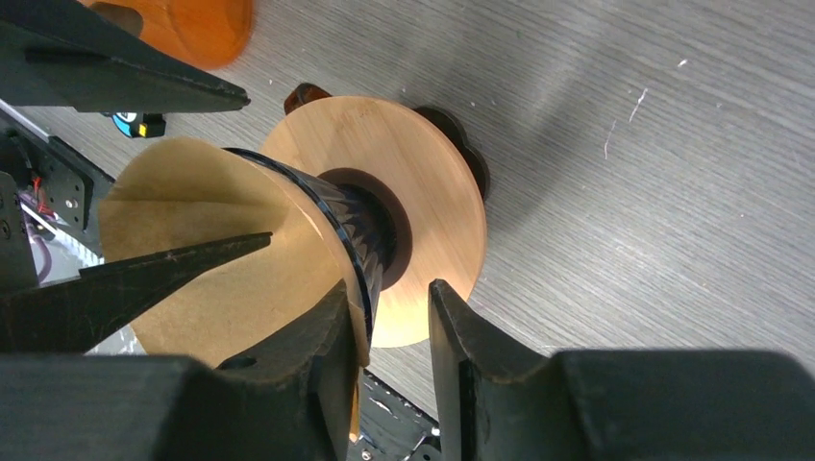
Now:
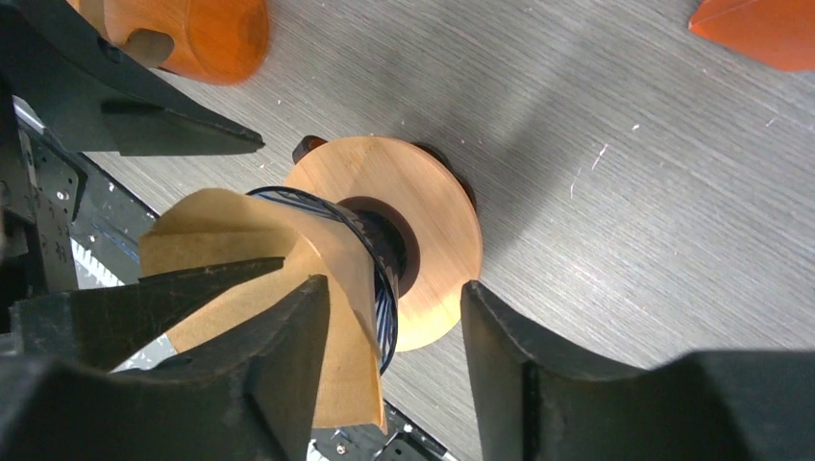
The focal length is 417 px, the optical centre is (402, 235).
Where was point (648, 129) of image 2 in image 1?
[698, 63]
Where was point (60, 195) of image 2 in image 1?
[68, 203]
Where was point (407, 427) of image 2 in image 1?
[435, 431]
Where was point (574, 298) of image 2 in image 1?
[616, 277]
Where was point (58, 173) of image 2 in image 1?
[65, 181]
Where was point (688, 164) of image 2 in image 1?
[754, 102]
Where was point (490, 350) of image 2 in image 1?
on the gripper
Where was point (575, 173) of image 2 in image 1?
[608, 128]
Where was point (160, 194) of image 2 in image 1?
hidden
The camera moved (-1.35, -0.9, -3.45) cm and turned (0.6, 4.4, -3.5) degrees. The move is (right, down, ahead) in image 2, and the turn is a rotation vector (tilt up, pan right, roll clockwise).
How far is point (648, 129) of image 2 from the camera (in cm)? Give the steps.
Match in image 1: (698, 63)
Lens distortion: small
Without the rotation = (698, 63) rotated by (-0.6, -4.4, 3.5) degrees = (660, 93)
Parallax in y = 93 - 129 = -36 px
Pixels from centre = 93 - 235 = -142 px
Depth = (focal length * move down - pixels from centre * move ahead) / parallax = (417 * (-0.9) - (-142) * (-3.45)) / (-36) = (-375.3 - 489.9) / (-36) = -865.2 / (-36) = 24.0 cm
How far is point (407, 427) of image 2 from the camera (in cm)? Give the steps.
Match in image 1: (435, 431)
Lens distortion: small
Without the rotation = (435, 431) rotated by (-0.6, -4.4, 3.5) degrees = (391, 437)
Parallax in x = 391 - 407 = -16 px
Pixels from centre = 391 - 402 = -11 px
Depth = (focal length * move right - pixels from centre * move ahead) / parallax = (417 * (-1.35) - (-11) * (-3.45)) / (-16) = (-562.95 - 37.95) / (-16) = -600.9 / (-16) = 37.6 cm
